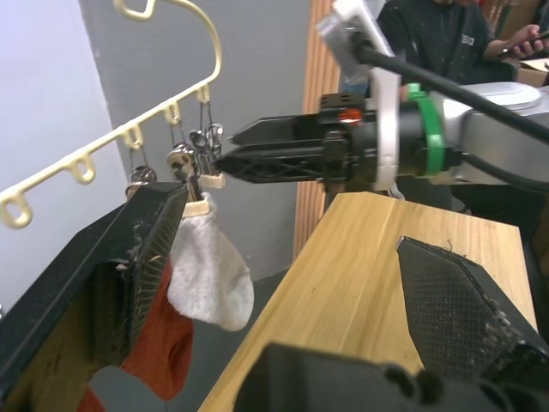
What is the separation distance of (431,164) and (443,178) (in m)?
0.020

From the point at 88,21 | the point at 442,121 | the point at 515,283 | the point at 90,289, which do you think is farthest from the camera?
the point at 88,21

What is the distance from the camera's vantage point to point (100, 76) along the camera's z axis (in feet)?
2.907

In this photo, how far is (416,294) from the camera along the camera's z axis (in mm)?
92

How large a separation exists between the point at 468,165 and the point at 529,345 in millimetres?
156

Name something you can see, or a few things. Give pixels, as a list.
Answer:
- person (446, 35)

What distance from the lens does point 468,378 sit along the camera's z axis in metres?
0.070

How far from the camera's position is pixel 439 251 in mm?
87

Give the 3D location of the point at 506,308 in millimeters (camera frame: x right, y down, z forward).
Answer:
(47, 21, 67)

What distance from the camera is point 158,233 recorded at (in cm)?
7.2

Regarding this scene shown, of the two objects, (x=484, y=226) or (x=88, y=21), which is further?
(x=88, y=21)

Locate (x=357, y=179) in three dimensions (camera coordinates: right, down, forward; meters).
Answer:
(0.048, -0.015, 0.196)

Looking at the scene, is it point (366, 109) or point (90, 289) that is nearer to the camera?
point (90, 289)

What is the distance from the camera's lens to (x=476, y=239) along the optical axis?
440 millimetres

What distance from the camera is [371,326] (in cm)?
35.7

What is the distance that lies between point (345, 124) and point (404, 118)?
1.29 inches

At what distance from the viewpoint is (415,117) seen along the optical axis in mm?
186

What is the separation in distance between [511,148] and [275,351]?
18.9 centimetres
